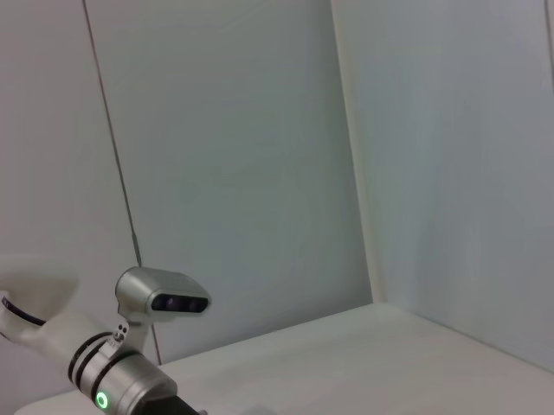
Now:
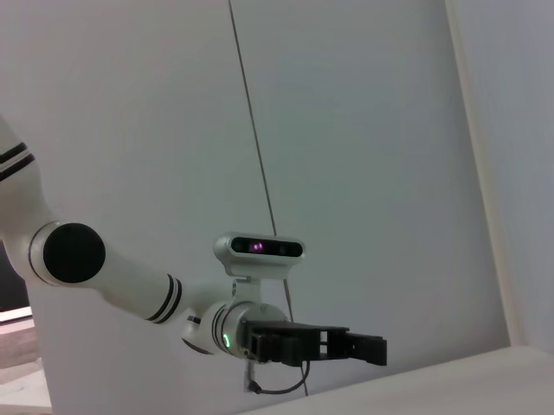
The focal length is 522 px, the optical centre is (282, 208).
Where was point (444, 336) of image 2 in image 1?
[310, 298]
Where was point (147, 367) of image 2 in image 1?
out of view
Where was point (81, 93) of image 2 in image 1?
out of view
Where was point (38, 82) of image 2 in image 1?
out of view
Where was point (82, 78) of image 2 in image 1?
out of view
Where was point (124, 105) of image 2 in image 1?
out of view
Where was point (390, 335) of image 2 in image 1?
[255, 300]
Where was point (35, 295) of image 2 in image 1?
out of view
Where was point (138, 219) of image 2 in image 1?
out of view
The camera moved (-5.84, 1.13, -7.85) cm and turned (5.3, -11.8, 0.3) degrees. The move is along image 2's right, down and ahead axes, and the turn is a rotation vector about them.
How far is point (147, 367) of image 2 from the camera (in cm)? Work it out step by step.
Same point in image 1: out of view, so can't triangulate
Depth by eye ≈ 81.2 cm
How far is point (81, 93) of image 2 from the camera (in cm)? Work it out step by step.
Same point in image 1: out of view, so can't triangulate
Depth by eye ≈ 78.7 cm
